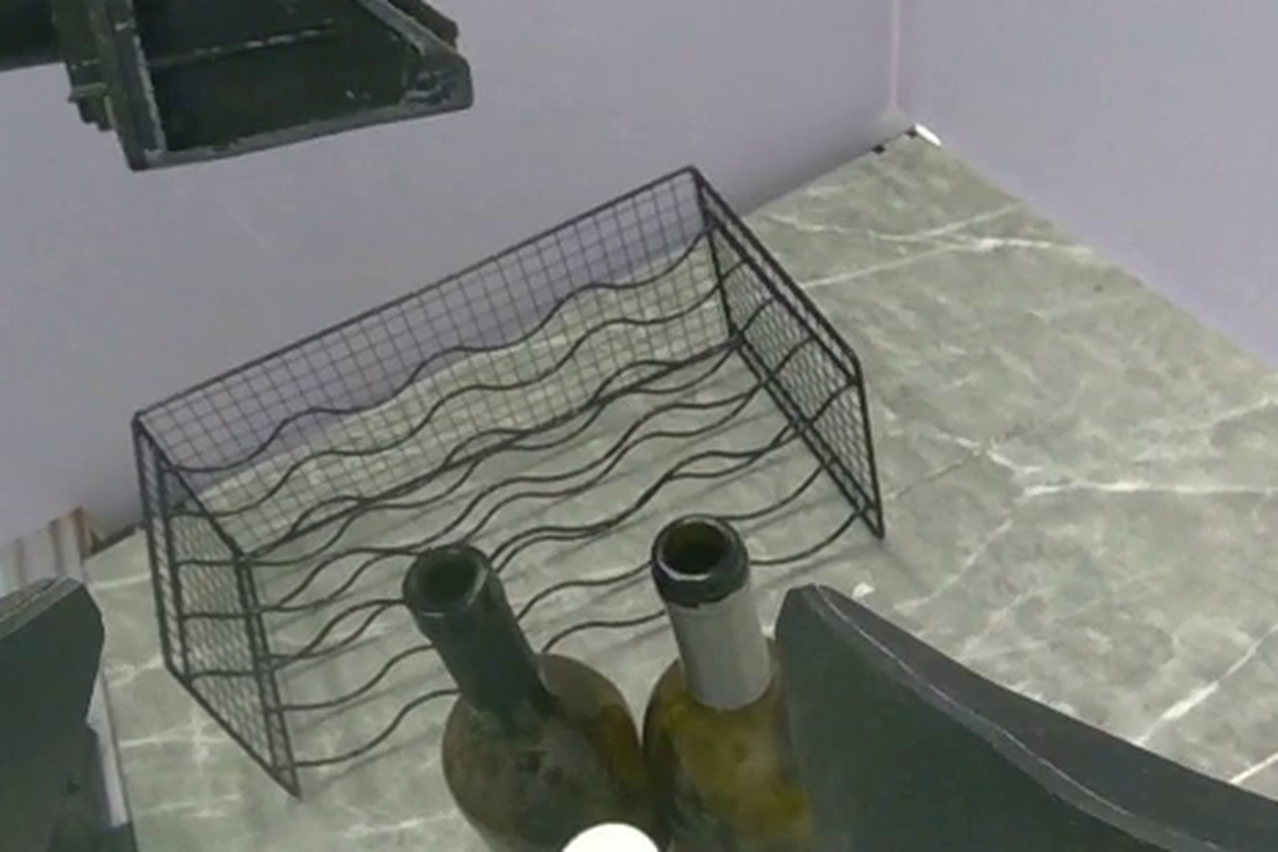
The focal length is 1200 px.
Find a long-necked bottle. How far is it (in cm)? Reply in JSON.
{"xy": [537, 751], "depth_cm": 41.5}
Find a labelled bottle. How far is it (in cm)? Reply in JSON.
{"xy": [724, 776], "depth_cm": 40.7}
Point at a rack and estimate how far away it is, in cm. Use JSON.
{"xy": [611, 386], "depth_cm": 82.6}
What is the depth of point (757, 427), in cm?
76.3
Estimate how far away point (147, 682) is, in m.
0.775
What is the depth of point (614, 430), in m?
0.799
